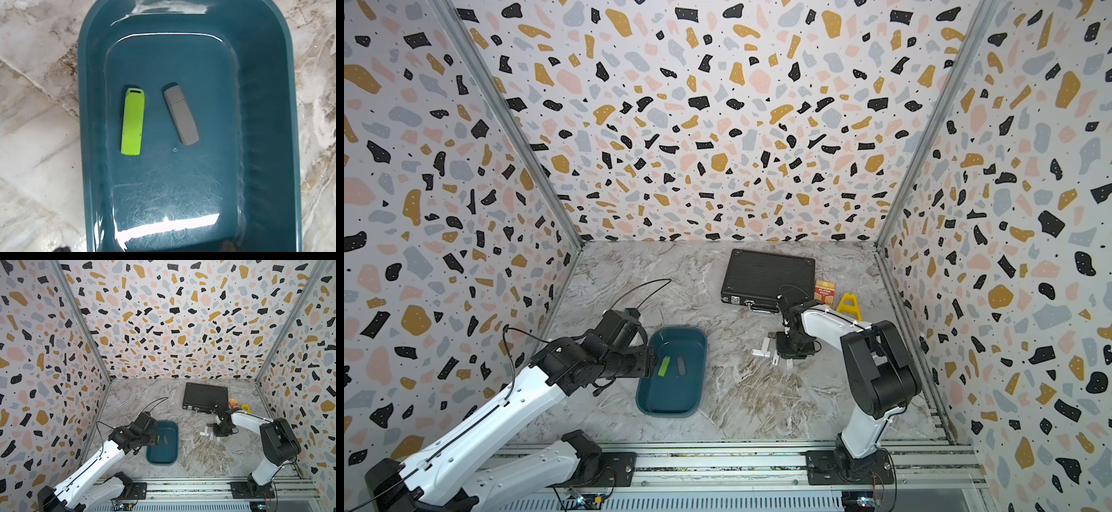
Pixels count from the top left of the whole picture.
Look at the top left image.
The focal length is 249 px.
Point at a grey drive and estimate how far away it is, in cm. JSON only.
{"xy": [180, 113], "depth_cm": 23.7}
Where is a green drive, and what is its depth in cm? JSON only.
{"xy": [133, 123], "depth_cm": 22.9}
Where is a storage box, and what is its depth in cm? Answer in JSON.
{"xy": [273, 117], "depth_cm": 22.6}
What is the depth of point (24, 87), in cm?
22.5
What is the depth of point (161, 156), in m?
0.24
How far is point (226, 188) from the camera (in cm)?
25.0
